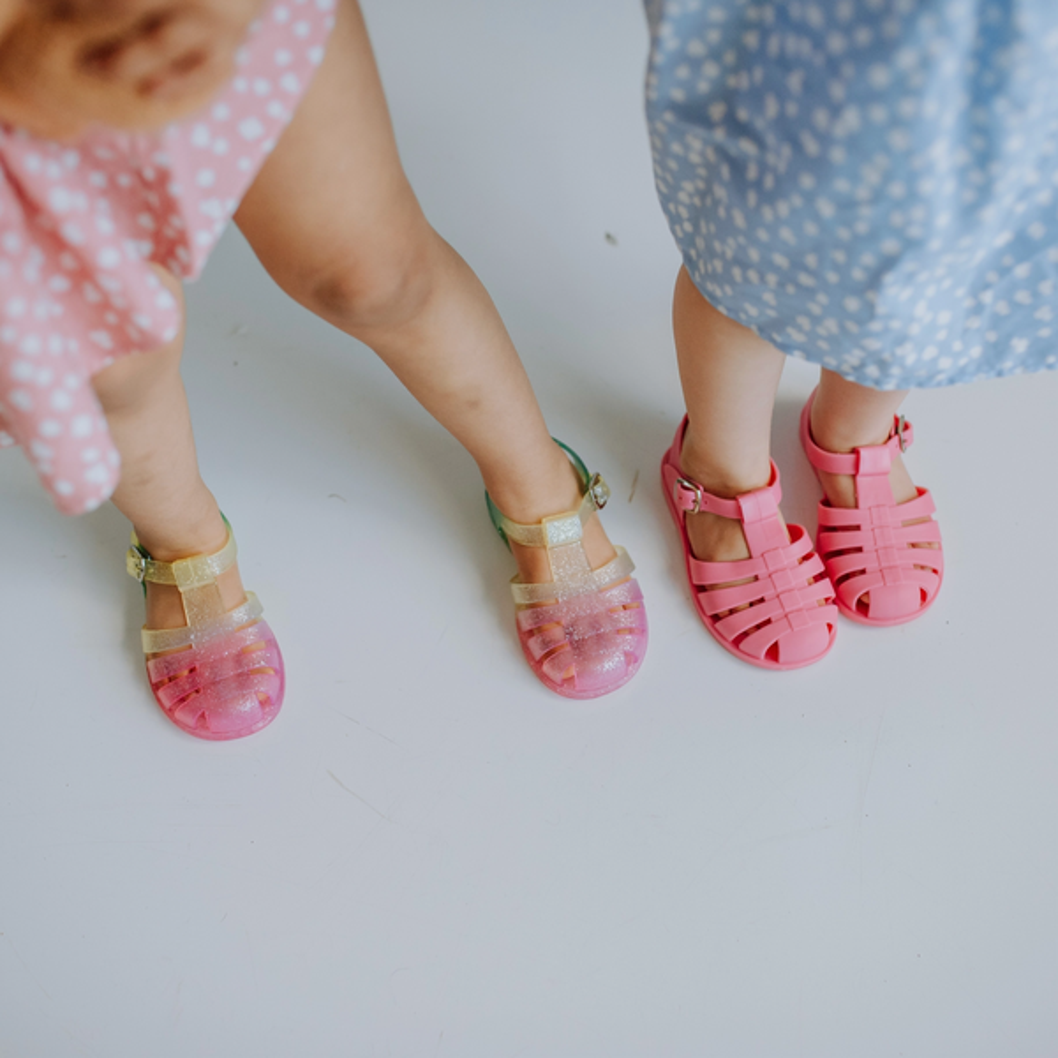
Verify: the surface at (991, 184) has smaller depth from the camera than the surface at (217, 388). True or false?
Answer: true
Can you measure the pink glitter jelly sandal @ (577, 602) to the surface at (217, 388)?
Answer: roughly 23.2 cm
Camera distance of the pink glitter jelly sandal @ (577, 602)?
Answer: roughly 65.9 cm
does the surface at (401, 801) sit further than 150 cm away from the lens
True or false?
Answer: false
For this image, determine the depth of the surface at (575, 6).
Answer: roughly 85.2 cm
Measure the straight-line distance from the surface at (575, 6) to the surface at (401, 801).
Answer: roughly 50.2 cm
